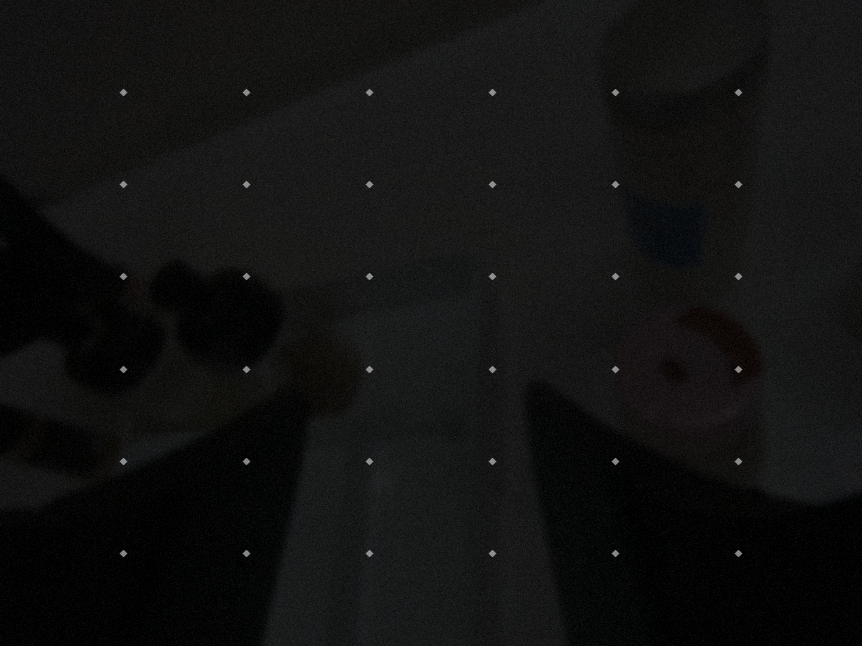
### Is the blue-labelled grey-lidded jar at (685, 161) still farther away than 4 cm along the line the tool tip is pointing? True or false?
true

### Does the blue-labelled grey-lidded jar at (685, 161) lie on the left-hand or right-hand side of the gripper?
right

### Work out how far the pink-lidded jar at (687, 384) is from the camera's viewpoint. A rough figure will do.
17 cm

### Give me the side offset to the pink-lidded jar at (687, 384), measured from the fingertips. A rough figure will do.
right: 9 cm

